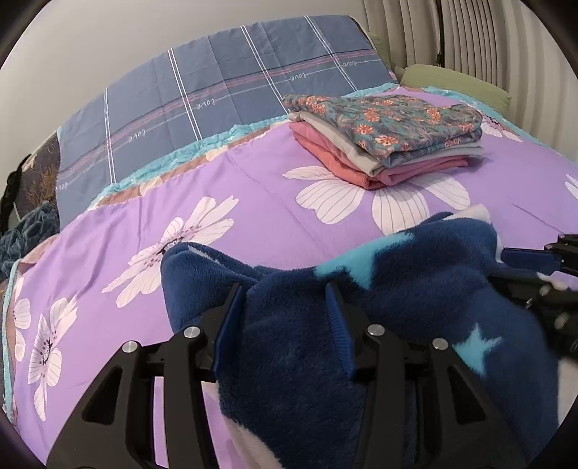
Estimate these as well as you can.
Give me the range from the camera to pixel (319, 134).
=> Around 30.6 cm.
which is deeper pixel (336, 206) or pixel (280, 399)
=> The more distant is pixel (336, 206).
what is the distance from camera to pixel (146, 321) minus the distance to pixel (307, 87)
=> Around -54.4 cm, I think.
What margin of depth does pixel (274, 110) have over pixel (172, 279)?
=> Around 54.9 cm, I think.
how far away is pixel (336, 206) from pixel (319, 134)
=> Close to 15.8 cm.
